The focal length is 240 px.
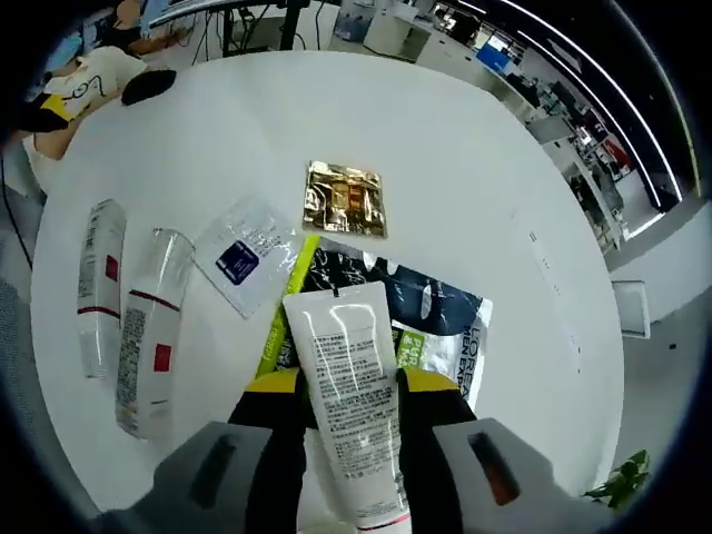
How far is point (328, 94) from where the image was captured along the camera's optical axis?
9.53 inches

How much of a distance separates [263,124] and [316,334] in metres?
0.205

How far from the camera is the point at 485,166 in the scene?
28.0 centimetres

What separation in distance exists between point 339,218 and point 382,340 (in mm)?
93

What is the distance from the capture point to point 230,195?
15.4 centimetres

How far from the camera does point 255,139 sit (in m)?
0.181

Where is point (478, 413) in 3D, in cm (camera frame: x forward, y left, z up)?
(14.4, -10.3, -11.9)

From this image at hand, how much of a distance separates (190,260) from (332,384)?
4.56 inches

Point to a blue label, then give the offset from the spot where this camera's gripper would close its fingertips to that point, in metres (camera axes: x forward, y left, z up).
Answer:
(248, 256), offset (0.012, 0.078, 0.062)

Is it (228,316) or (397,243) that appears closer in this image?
(228,316)

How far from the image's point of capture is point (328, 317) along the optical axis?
12.8cm

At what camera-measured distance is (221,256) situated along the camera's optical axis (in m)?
0.134

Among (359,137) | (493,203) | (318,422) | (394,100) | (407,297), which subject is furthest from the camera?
(394,100)

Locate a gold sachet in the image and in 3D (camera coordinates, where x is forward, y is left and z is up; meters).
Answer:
[348, 198], at (0.181, 0.003, 0.055)

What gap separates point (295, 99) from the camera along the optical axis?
22.1 cm

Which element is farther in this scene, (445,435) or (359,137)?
(359,137)

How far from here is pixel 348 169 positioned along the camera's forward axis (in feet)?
0.635

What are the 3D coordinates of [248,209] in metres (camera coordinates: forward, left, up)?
(0.153, 0.074, 0.041)

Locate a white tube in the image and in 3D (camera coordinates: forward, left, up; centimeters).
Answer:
(342, 357), at (12.2, 0.6, -5.0)

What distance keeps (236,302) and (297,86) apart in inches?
11.03
